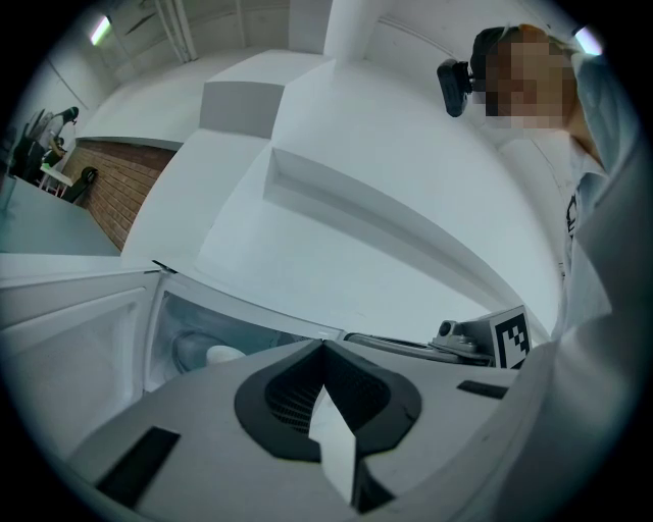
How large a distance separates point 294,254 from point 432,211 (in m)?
0.586

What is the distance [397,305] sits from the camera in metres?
0.628

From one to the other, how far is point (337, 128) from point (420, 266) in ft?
2.397

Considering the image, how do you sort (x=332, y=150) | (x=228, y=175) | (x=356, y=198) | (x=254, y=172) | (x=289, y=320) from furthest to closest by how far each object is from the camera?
(x=356, y=198), (x=332, y=150), (x=254, y=172), (x=228, y=175), (x=289, y=320)

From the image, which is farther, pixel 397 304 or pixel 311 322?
pixel 397 304

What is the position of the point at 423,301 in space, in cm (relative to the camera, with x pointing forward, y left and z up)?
(65.3, -47.0, -19.6)

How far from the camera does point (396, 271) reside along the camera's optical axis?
64.9 centimetres

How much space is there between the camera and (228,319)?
42.1cm

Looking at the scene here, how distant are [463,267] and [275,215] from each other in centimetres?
103.5

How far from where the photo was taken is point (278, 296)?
0.561 metres

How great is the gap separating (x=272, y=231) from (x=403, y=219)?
550mm

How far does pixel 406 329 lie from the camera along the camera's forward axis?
0.619 metres

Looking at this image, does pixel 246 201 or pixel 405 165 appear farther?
pixel 405 165

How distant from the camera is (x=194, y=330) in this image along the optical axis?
0.323 m

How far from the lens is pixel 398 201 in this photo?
0.520 meters

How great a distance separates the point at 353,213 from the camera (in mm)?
654

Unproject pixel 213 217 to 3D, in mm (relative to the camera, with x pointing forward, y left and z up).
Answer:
(384, 328, 126)

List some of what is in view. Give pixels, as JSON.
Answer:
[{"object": "white bowl", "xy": [221, 355]}]
